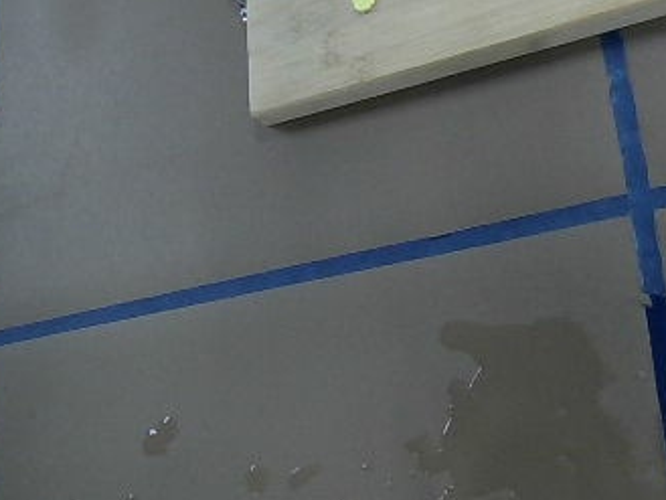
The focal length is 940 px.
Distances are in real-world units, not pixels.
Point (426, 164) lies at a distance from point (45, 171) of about 25.7 centimeters.
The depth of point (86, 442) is 52.2 centimeters.
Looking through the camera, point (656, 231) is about 39.9 centimeters away.
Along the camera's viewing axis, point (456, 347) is 43.0 centimeters out.
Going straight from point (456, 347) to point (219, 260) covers 14.7 centimeters.
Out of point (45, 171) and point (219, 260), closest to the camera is point (219, 260).
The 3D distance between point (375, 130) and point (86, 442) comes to 23.5 centimeters.
